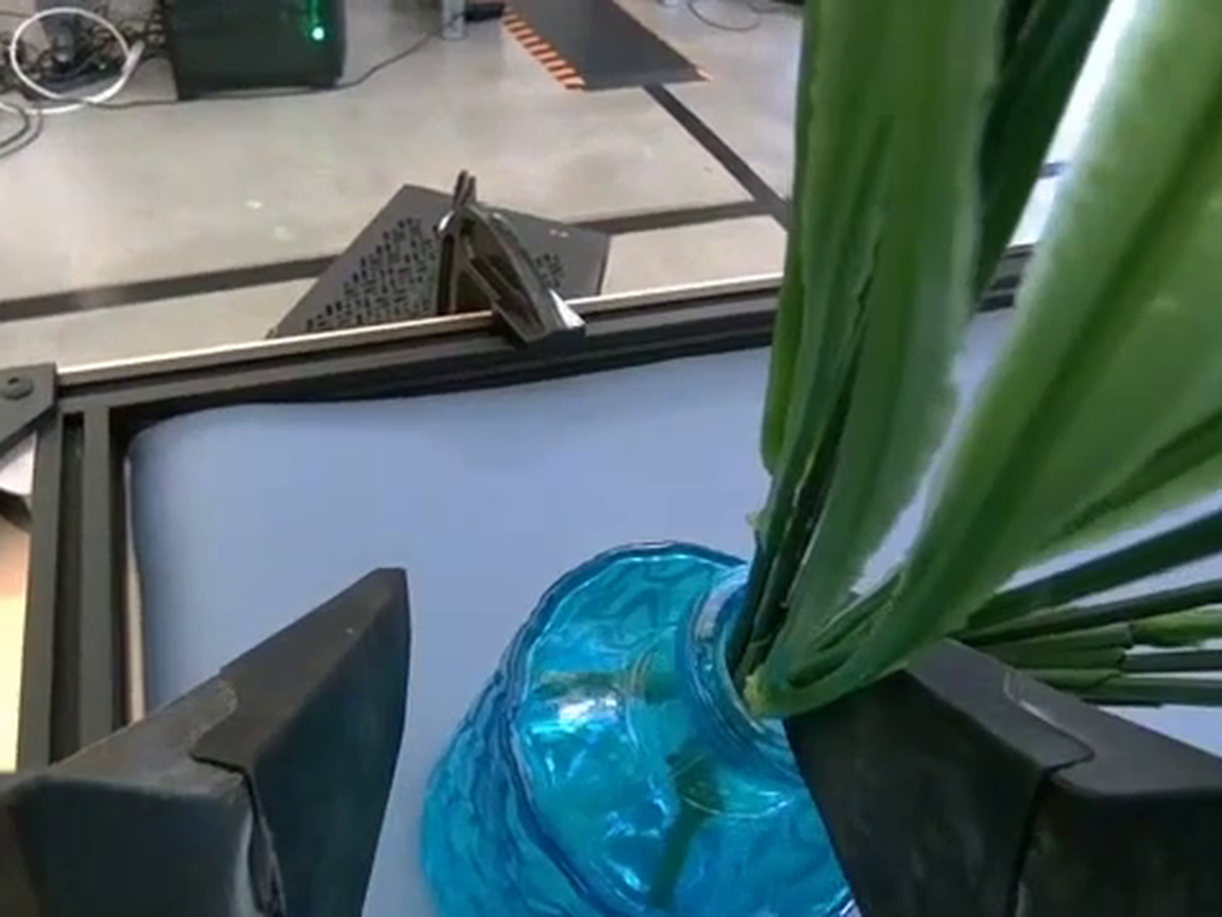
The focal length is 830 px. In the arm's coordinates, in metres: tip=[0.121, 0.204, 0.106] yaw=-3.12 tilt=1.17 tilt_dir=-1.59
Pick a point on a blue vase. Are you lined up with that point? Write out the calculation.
Blue vase: at (619, 803)
Going straight down, the gripper lands at: (560, 714)
Gap right in the picture: about 0.009 m
Gap up in the picture: about -0.013 m
Picture right, in the arm's axes = (cos(yaw), sin(yaw)) = (cos(-3.12), sin(-3.12)) = (-1.000, -0.022)
Picture up, in the arm's axes = (-sin(yaw), cos(yaw)) = (0.022, -1.000)
Move = gap right * picture right + gap up * picture up = 0.009 * (-1.000, -0.022) + (-0.013) * (0.022, -1.000) = (-0.009, 0.013) m
New position = tip + move = (0.121, 0.204) + (-0.009, 0.013) = (0.112, 0.217) m
Length of the move = sqrt((-0.009)^2 + 0.013^2) = 0.016 m
Lined up (within 0.02 m)? 0.016 < 0.02, so yes
